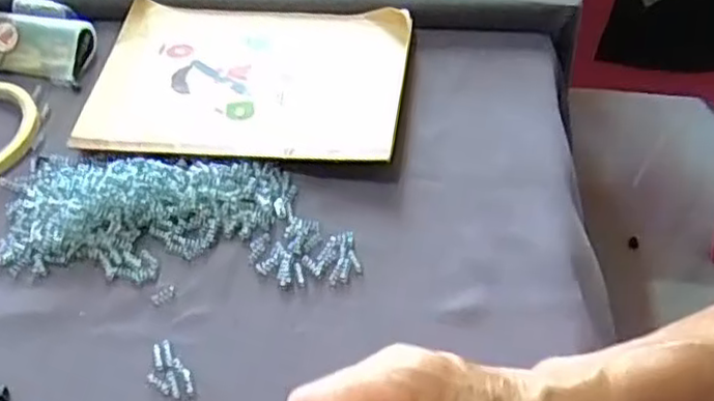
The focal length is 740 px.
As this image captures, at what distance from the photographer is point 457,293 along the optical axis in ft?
1.291

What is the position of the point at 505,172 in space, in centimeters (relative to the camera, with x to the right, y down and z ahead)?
(9.0, -1.7, 44.8)

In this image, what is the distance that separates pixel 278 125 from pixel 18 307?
18.6 cm

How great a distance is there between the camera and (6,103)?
0.509 m

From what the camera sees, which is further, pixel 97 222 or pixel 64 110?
pixel 64 110

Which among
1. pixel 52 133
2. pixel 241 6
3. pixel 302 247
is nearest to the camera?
pixel 302 247

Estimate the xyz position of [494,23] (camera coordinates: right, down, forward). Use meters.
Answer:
(0.100, -0.129, 0.534)

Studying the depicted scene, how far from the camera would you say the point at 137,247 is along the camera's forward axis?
42.3 cm

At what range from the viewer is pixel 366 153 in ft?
1.472

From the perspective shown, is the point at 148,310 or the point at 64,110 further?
the point at 64,110

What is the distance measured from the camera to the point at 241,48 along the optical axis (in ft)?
1.701

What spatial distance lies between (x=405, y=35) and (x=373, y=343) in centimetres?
23.3

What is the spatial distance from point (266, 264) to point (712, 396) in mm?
229

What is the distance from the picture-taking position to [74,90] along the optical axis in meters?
0.527

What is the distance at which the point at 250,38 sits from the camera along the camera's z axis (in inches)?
20.59

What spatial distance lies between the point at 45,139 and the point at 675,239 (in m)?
1.322

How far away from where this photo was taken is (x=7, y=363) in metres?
0.380

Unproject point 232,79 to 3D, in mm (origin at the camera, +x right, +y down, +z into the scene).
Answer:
(-85, -83, 502)

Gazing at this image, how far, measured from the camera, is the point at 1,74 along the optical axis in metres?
0.533

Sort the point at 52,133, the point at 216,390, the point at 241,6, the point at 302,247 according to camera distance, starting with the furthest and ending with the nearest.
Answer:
the point at 241,6 → the point at 52,133 → the point at 302,247 → the point at 216,390

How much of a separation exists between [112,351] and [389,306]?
0.146 meters

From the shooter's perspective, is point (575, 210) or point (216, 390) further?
point (575, 210)

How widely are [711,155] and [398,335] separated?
120.8 centimetres
